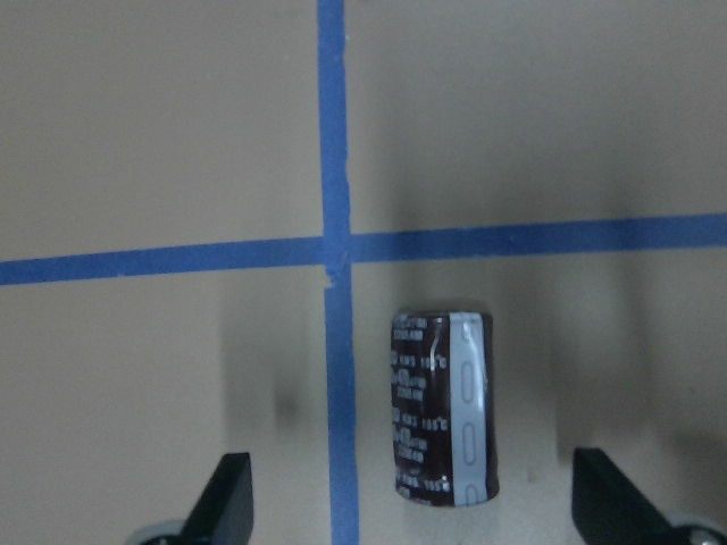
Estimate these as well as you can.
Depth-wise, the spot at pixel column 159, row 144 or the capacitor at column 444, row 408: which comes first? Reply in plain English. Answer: Of the spot at pixel column 159, row 144 and the capacitor at column 444, row 408, the camera is closer to the capacitor at column 444, row 408.
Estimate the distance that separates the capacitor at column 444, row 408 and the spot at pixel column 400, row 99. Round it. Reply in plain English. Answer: Measured point to point, the capacitor at column 444, row 408 and the spot at pixel column 400, row 99 are 10 cm apart.
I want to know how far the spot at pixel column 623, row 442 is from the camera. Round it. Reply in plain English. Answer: The spot at pixel column 623, row 442 is at a depth of 16 cm.
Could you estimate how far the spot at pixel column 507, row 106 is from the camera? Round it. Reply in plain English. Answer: By my estimate, the spot at pixel column 507, row 106 is 17 cm from the camera.
